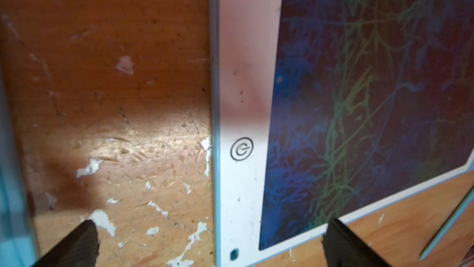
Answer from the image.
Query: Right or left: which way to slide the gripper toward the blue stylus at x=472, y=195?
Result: right
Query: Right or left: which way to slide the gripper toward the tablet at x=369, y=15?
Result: right
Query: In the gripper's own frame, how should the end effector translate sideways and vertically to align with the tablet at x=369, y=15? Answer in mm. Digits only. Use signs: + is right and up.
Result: [81, 74]
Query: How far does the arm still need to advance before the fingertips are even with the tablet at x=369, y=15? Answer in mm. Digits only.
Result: 58
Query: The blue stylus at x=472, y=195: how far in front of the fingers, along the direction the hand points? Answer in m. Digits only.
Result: 0.133
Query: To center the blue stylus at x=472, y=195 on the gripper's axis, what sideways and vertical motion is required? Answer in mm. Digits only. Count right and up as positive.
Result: [318, -126]
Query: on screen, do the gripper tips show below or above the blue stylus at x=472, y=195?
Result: below
